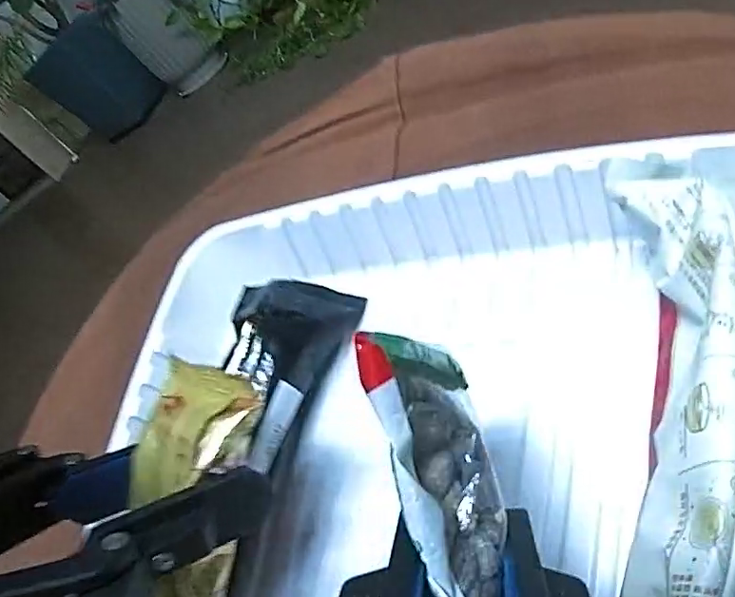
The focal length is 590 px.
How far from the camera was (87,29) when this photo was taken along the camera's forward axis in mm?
1683

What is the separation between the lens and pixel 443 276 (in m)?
0.223

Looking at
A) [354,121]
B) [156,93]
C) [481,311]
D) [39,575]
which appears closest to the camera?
[39,575]

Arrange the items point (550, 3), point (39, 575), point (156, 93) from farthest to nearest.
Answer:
point (156, 93) > point (550, 3) > point (39, 575)

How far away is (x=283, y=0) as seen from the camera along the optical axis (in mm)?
1613

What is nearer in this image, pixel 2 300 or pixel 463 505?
pixel 463 505

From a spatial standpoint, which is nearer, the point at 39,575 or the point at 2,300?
the point at 39,575

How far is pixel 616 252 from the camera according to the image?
18.9 centimetres

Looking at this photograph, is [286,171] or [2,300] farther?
[2,300]

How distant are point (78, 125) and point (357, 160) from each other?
2435 millimetres

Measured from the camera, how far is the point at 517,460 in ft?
0.558

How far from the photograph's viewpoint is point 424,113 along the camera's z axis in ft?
0.998

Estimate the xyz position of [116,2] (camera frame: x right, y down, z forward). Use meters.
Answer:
(-0.834, -0.967, 1.586)

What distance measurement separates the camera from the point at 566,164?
176 millimetres

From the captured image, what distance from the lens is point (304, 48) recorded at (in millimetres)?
1598

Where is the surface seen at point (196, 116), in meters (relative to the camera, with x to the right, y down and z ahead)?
(-0.560, -0.591, 1.762)

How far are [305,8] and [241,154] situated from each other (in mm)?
511

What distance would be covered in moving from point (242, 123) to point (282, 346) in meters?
1.441

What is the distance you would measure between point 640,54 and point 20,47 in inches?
92.86

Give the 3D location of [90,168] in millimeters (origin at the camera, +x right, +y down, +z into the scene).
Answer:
(-1134, -550, 2150)

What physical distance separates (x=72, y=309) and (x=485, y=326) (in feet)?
5.399

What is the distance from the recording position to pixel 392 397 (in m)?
0.101
